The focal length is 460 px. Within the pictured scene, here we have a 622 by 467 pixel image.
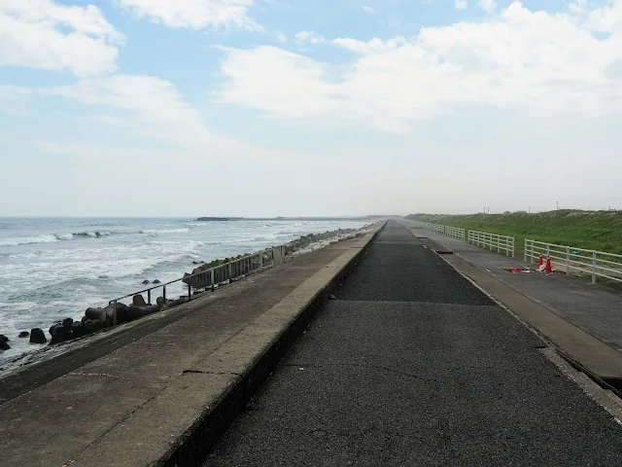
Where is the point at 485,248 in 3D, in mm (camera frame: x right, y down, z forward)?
(10378, 896, 27516)

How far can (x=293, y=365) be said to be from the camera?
16.6ft

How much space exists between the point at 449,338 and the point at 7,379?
668 centimetres

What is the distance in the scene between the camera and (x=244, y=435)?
11.1 ft

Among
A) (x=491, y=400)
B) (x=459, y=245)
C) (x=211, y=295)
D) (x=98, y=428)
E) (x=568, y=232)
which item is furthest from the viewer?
(x=568, y=232)

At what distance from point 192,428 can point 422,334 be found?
13.9ft

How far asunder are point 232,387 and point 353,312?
448 cm

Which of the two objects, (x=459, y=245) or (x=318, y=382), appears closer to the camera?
(x=318, y=382)

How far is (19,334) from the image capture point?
12.7m

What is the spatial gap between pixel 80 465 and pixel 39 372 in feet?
18.9

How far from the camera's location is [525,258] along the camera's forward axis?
19.2 meters

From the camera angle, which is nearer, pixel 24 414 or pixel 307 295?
pixel 24 414

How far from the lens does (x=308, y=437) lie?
335 centimetres

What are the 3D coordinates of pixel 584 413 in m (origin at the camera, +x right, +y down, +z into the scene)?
(2.30, 1.51, 3.90)

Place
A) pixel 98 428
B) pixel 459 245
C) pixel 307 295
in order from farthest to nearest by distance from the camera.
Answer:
pixel 459 245, pixel 307 295, pixel 98 428

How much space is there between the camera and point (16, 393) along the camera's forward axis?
20.0 ft

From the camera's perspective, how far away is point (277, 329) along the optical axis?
565 centimetres

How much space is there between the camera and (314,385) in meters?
4.41

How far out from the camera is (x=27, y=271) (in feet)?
90.7

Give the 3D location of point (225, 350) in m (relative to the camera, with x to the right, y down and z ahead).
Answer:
(-0.88, 1.21, 4.80)

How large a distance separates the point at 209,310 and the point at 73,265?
90.2 ft

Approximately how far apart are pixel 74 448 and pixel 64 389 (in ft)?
3.92

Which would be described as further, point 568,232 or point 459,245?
point 568,232
